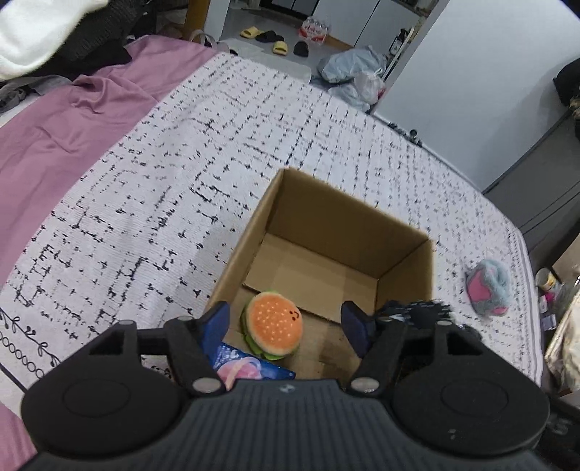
As seen in the photo, which lies farther from the camera: the burger-shaped soft toy near <270, 317> or the brown cardboard box near <313, 244>?
the brown cardboard box
Tell me the width of the burger-shaped soft toy near <270, 317> in the real world. (Unit: mm)
roughly 52 mm
Give me the direct distance from the brown cardboard box near <313, 244> to the burger-shaped soft toy near <270, 317>. (Unit: mm)
roughly 98 mm
Give me the depth of the purple sheet near <103, 113>. (Unit: mm)
roughly 315 mm
